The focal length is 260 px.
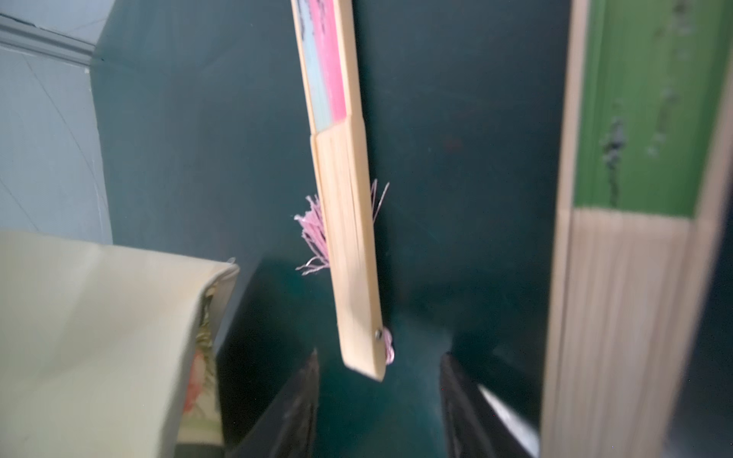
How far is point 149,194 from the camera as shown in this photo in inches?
11.89

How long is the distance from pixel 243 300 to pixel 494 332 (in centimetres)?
16.7

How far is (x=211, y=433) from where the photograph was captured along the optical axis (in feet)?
0.483

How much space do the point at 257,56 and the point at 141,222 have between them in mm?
292

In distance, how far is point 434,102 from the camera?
94mm

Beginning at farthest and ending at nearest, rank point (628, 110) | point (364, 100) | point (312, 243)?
point (312, 243), point (364, 100), point (628, 110)

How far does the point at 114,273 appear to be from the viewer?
0.470ft

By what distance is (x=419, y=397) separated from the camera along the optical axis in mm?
106

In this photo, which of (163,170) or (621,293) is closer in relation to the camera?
(621,293)

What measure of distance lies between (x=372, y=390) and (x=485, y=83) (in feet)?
0.414

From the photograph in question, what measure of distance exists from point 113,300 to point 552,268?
20.1 centimetres

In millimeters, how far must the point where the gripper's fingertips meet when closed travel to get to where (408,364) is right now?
21

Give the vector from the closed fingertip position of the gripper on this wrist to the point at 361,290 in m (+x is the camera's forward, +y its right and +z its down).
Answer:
(0.011, -0.003, -0.026)

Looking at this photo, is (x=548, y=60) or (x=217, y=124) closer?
(x=548, y=60)

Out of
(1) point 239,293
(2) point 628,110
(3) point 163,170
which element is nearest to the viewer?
(2) point 628,110

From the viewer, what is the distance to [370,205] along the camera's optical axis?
106mm

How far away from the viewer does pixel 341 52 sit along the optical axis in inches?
4.00

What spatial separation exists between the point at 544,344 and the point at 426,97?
0.283 feet

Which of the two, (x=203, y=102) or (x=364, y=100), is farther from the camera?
(x=203, y=102)

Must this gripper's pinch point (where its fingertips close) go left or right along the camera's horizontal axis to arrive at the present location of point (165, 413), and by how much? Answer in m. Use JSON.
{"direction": "left", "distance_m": 0.091}

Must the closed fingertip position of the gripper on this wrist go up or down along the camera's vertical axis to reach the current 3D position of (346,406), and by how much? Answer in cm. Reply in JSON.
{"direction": "down", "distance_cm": 3.6}

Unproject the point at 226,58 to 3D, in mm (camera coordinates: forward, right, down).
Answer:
(179, -100, -109)

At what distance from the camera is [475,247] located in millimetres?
89

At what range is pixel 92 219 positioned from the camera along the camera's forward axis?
0.457 m

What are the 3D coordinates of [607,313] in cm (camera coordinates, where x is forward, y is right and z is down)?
(6.9, 6.4, 2.2)

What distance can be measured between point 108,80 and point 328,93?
486 millimetres

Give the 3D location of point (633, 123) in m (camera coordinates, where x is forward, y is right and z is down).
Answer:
(0.063, 0.066, -0.023)
